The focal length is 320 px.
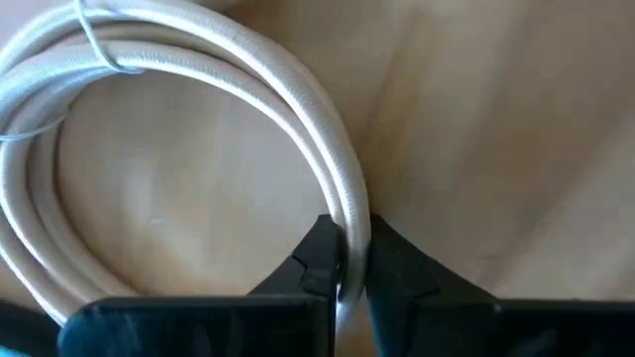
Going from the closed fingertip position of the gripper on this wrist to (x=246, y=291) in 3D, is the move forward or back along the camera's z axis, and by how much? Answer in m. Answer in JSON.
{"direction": "forward", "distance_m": 0.024}

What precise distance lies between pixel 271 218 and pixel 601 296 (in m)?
0.127

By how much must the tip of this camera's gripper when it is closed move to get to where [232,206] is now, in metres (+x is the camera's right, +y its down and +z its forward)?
(-0.042, -0.010, 0.008)

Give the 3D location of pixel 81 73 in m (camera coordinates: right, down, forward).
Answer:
(-0.072, -0.033, 0.096)

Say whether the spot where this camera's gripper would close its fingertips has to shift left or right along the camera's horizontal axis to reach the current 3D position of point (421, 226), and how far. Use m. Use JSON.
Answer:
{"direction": "right", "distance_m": 0.027}

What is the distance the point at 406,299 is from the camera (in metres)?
0.063

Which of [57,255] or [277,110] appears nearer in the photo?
[277,110]

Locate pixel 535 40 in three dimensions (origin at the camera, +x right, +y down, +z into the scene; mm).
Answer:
(61, -40, 90)

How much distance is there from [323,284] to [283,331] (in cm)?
3.0

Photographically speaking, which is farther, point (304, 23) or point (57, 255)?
point (57, 255)

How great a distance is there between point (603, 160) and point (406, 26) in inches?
2.97

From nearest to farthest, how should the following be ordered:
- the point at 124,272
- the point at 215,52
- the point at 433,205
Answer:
the point at 215,52
the point at 433,205
the point at 124,272

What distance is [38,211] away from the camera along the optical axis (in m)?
0.117

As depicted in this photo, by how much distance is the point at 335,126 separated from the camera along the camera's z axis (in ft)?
0.280

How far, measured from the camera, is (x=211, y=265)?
0.131 meters

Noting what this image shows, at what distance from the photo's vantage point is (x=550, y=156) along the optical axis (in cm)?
10.1

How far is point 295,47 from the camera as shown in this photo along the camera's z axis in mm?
97

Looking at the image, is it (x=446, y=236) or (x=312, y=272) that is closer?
(x=312, y=272)

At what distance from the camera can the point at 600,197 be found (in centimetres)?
10.5

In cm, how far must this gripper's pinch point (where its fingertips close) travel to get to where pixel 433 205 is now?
3.2

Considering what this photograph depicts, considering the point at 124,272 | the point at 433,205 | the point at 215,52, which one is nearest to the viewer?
the point at 215,52

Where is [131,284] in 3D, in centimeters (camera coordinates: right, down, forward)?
(-8.0, 4.4, 13.5)

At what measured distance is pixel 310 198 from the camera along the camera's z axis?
11.0 cm

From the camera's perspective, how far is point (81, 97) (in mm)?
105

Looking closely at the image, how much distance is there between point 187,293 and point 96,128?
0.240 feet

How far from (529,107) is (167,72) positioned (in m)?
0.111
